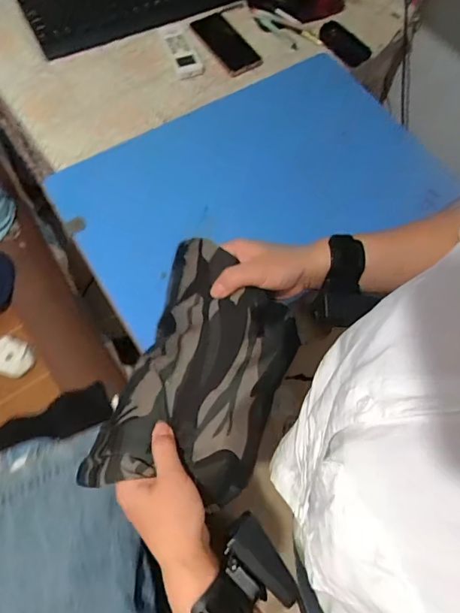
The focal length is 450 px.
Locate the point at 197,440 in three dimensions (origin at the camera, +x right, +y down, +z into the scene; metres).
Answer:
(-0.029, 0.118, 0.395)

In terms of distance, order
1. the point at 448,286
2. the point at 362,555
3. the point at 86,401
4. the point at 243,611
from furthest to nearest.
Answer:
the point at 86,401 > the point at 243,611 > the point at 448,286 > the point at 362,555

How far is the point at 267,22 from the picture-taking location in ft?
3.105

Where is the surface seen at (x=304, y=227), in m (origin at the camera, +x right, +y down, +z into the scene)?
(0.192, -0.204, 1.159)

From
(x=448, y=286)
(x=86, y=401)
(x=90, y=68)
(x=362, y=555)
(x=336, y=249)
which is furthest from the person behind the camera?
(x=90, y=68)

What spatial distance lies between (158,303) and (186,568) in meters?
0.725

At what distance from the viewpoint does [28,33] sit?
911 millimetres

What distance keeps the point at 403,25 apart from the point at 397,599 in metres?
1.065

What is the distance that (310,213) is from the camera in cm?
113.5

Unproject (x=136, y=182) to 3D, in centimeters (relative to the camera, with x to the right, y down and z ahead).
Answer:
(-17.8, -23.7, 85.9)

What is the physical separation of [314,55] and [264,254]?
0.647 m

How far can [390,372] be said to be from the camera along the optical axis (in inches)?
10.78

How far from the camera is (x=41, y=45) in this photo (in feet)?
2.955

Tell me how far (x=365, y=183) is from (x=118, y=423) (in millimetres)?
934

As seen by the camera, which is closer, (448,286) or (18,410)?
(448,286)

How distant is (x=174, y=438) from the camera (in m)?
0.397

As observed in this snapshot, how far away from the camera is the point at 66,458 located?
0.547 metres

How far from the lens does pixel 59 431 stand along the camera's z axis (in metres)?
0.648

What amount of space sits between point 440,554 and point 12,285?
108.8cm

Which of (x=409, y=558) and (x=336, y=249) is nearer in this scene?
(x=409, y=558)

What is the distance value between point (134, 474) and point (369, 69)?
966mm

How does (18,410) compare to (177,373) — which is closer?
(177,373)

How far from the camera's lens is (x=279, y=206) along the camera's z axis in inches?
43.45
